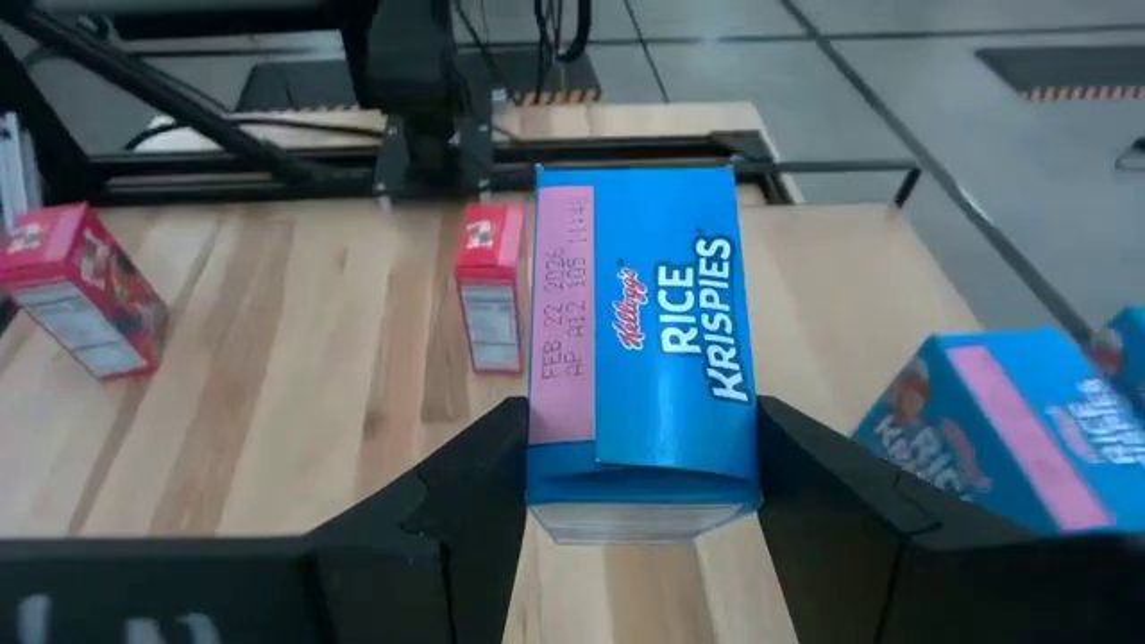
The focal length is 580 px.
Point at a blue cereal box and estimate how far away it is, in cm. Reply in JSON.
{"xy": [1119, 340], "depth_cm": 18.8}
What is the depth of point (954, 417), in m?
0.167
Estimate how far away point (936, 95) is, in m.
2.523
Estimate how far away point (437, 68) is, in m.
0.527
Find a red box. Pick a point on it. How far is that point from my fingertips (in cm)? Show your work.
Where the fingertips would meet: pixel (635, 425), depth ~ 10.9 cm
Red box: pixel (74, 283), depth ~ 39.5 cm
Forward = object depth - fingertip depth = 39.5 - 10.9 = 28.6 cm
Right of the fingertips ~ -36.0 cm
Down from the fingertips ~ -4.8 cm
Total distance = sqrt(forward**2 + right**2 + down**2) = sqrt(28.6**2 + (-36.0)**2 + (-4.8)**2) = 46.2 cm
